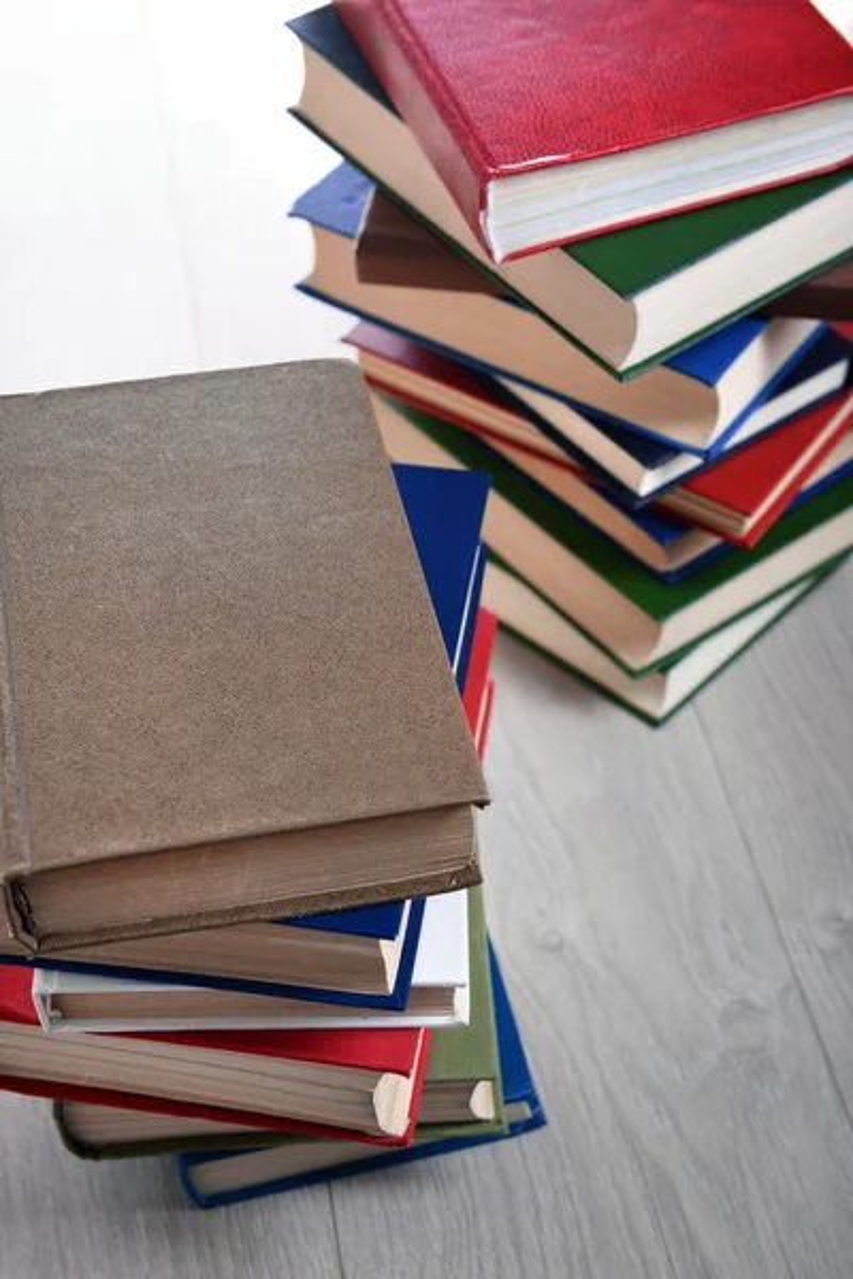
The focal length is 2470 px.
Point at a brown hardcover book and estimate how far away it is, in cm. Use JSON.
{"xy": [412, 254], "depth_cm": 98.1}
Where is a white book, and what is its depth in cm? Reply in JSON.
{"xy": [263, 1011], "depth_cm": 77.6}
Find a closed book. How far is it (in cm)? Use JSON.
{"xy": [544, 357], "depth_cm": 98.1}
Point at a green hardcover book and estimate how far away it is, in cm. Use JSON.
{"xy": [442, 1094], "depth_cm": 87.9}
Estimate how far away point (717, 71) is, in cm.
90.4
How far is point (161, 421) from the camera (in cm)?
78.8
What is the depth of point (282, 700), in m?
0.718
